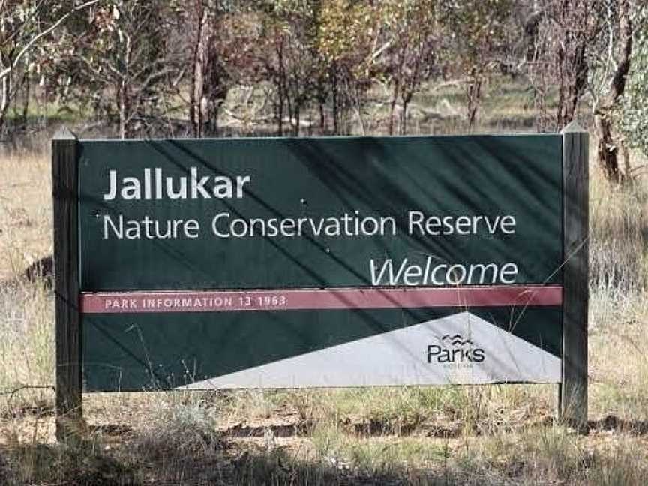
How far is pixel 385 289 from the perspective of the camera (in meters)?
5.42

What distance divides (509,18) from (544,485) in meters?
19.4

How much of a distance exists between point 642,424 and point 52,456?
9.19 feet

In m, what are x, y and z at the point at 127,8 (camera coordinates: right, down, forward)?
(-2.41, -2.88, 14.30)

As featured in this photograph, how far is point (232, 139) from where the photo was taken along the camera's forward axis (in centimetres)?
541

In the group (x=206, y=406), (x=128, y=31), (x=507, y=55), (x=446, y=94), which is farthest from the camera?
(x=446, y=94)

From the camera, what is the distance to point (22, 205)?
1368cm

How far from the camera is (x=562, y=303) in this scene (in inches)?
215

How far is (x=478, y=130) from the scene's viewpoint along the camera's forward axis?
75.4 feet

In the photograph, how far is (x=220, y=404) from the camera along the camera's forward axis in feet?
19.4

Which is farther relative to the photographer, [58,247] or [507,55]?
[507,55]

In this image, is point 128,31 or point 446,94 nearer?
point 128,31

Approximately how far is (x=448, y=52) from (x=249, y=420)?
16.5 metres

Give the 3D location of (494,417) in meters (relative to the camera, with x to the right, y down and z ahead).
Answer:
(0.83, 0.85, 5.68)

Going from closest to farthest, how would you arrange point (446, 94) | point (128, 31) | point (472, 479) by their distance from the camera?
1. point (472, 479)
2. point (128, 31)
3. point (446, 94)

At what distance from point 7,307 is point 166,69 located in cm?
1343

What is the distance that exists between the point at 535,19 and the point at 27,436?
18.2 m

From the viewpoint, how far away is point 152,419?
538 centimetres

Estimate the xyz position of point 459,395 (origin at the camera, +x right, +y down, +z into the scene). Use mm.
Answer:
(675, 761, 5797)

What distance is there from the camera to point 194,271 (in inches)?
212

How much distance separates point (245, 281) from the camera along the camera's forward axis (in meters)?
5.41

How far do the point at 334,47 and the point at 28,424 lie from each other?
14.4 meters

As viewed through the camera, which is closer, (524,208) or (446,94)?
(524,208)
